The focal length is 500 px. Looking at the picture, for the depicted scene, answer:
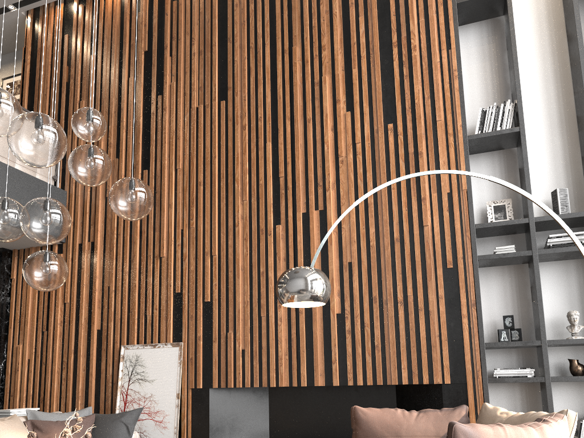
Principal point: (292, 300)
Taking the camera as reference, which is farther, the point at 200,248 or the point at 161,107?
the point at 161,107

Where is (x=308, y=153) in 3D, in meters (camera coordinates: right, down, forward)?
(0.16, -1.39, 4.73)

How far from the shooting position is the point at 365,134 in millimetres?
4574

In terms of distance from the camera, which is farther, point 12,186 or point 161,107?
point 161,107

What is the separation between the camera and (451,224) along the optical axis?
4.23 m

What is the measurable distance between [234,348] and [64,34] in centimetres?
454

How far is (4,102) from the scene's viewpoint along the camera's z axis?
2251 mm

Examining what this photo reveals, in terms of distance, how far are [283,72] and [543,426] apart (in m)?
4.17

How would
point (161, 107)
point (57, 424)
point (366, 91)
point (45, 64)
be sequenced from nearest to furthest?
point (57, 424) < point (366, 91) < point (161, 107) < point (45, 64)

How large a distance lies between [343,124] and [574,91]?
207cm

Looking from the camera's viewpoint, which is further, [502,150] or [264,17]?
[264,17]

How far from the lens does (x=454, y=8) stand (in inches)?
183

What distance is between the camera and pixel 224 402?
484cm

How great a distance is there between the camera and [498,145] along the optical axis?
14.9ft

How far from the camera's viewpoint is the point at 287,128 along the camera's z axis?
4.85m

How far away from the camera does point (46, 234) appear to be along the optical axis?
8.09 ft

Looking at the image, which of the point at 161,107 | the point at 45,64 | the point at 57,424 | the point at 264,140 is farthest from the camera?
the point at 45,64

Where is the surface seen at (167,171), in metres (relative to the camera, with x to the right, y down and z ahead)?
(-1.31, -1.36, 5.28)

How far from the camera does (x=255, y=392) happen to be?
4985 millimetres

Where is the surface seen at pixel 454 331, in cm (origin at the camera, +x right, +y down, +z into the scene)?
(134, 25, 410)

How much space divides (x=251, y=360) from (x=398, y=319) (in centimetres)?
141

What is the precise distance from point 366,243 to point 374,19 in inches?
84.8

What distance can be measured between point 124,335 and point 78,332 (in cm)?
62
